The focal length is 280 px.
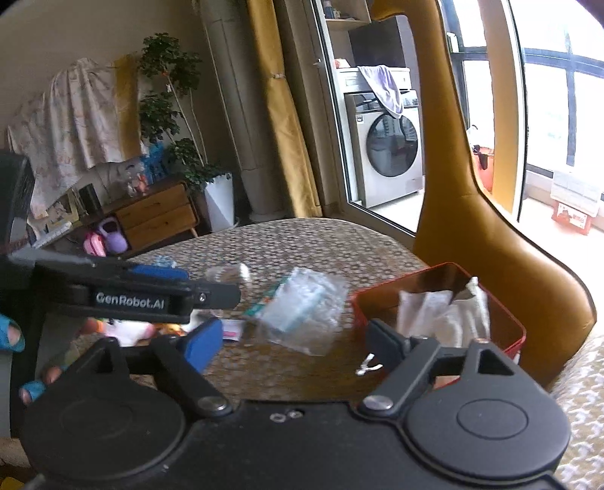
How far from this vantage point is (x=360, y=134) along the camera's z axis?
65.43 inches

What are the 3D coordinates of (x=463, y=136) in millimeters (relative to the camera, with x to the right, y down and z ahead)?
(443, -323, 602)

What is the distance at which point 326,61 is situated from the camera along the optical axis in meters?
1.293

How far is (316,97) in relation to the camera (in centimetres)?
145.8

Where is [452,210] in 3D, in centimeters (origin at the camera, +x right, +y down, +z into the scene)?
(42.8, -13.1, 68.3)

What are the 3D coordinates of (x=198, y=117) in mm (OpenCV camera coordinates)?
(-675, -972, 1680)

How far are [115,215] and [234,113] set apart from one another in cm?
105.0

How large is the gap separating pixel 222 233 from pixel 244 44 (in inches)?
54.33

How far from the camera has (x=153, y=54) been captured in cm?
124.7

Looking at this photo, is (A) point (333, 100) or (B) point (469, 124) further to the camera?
(B) point (469, 124)

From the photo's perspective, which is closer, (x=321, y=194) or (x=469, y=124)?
(x=321, y=194)

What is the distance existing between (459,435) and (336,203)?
1847mm

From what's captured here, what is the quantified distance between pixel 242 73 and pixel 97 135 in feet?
3.529

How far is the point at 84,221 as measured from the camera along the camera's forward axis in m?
1.593

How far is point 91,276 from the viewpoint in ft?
0.374

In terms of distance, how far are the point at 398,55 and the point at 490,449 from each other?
2.378 m

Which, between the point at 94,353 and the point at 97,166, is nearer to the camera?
the point at 94,353

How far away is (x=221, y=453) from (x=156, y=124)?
1973 mm

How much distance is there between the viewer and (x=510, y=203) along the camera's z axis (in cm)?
71.0

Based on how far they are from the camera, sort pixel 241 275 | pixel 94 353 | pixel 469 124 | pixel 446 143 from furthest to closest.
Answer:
pixel 469 124, pixel 446 143, pixel 241 275, pixel 94 353

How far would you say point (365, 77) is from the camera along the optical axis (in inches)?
60.05

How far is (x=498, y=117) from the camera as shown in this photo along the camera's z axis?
2.022ft

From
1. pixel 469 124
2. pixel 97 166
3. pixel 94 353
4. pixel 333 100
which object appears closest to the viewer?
pixel 94 353
